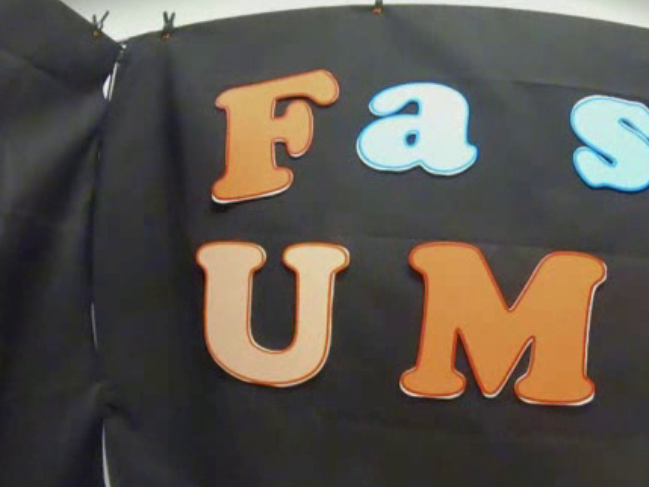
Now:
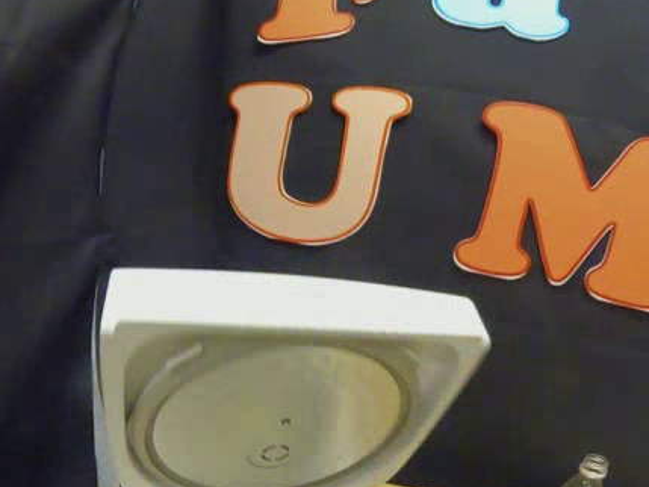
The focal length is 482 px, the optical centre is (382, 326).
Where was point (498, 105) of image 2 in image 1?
[421, 247]
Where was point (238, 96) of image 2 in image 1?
[203, 254]
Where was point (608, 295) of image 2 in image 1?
[538, 398]
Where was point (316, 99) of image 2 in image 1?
[269, 256]
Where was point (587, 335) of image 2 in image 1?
[525, 431]
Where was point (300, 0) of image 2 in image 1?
[244, 156]
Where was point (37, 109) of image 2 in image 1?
[31, 274]
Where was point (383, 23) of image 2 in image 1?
[317, 173]
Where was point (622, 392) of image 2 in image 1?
[567, 474]
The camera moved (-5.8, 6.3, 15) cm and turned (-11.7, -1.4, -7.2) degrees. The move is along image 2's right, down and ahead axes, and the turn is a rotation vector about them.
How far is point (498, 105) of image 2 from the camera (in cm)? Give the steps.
In image 1: (421, 247)
Lens distortion: too large to triangulate
Depth ≈ 66.5 cm
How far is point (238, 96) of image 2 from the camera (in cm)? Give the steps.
In image 1: (203, 254)
Lens distortion: too large to triangulate
Depth ≈ 73.6 cm
